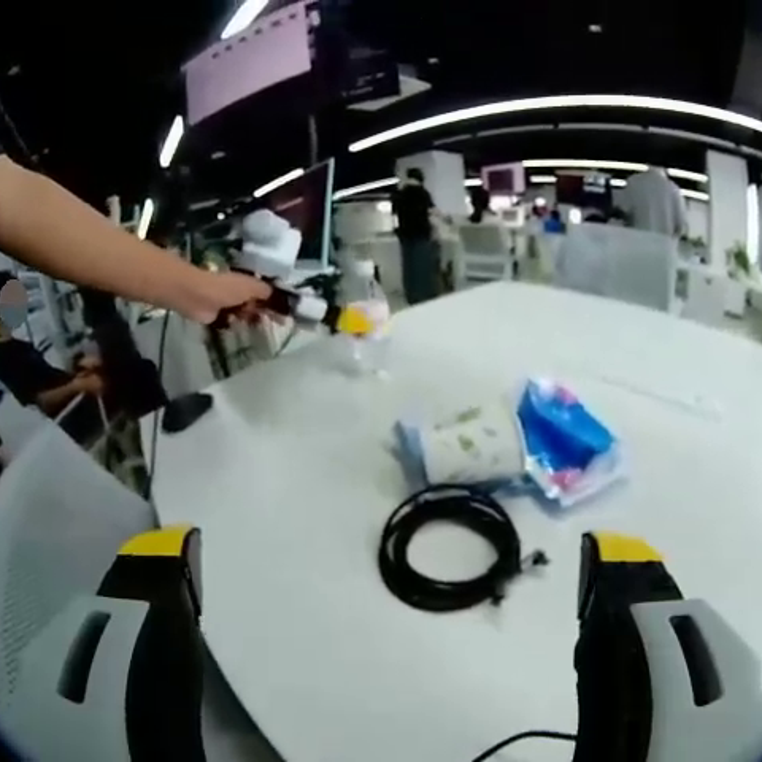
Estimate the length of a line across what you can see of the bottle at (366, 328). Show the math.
True size ≈ 17.1 cm
Edges: (362, 260), (369, 373)
Size in pixels = √((369 − 362)² + (373 − 260)²) = 113 px
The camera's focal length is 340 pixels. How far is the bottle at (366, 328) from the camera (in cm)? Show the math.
Depth = focal length × true size ÷ size in pixels = 340 × 17.1 ÷ 113 = 51.5 cm
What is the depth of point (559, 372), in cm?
47.6
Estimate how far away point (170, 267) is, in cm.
27.7
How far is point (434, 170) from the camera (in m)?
4.61
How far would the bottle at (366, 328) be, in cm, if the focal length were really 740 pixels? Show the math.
Depth = focal length × true size ÷ size in pixels = 740 × 17.1 ÷ 113 = 112.0 cm
